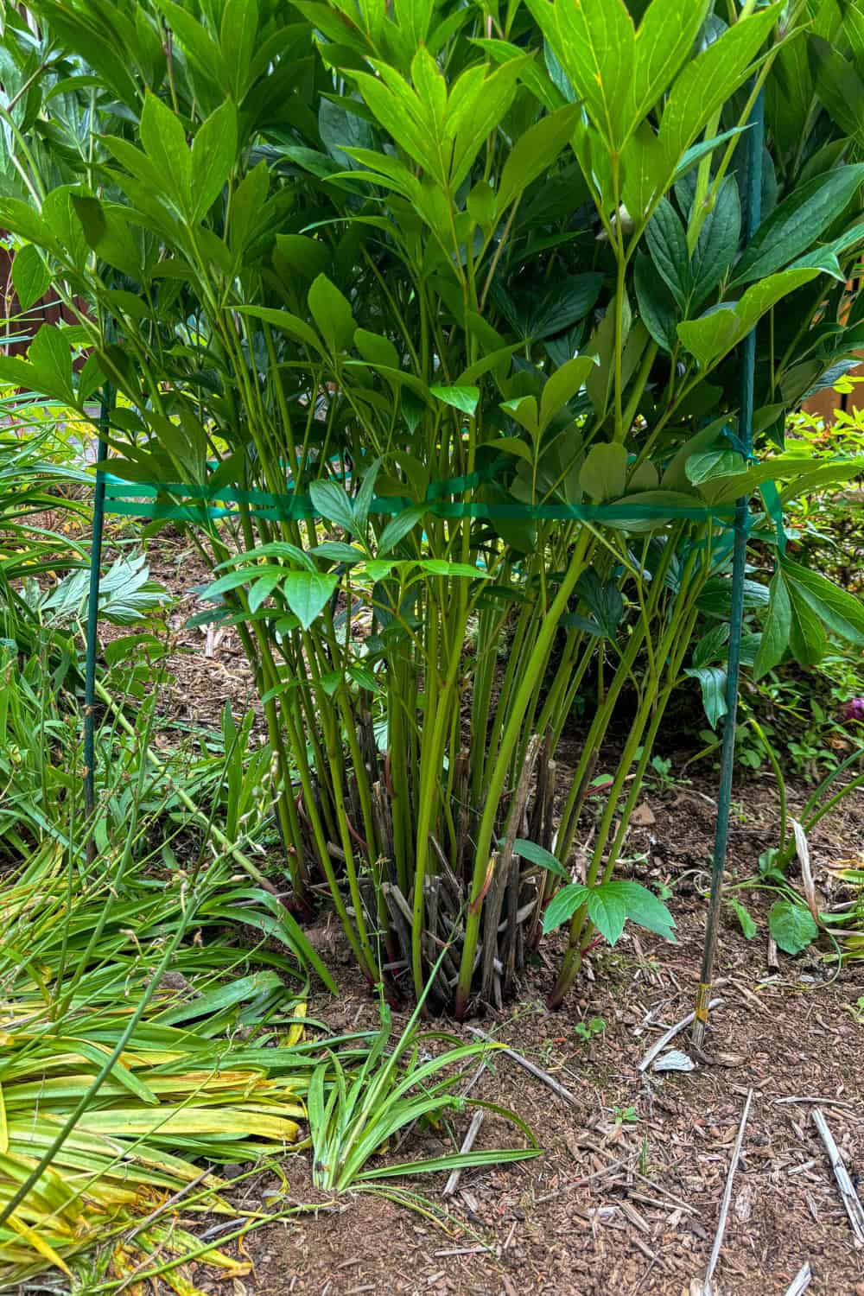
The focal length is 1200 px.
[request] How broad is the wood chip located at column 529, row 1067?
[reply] I'd say 9 millimetres.
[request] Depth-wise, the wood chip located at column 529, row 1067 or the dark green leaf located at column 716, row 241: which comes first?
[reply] Looks like the dark green leaf.
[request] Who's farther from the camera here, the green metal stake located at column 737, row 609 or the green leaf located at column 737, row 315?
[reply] That would be the green metal stake.
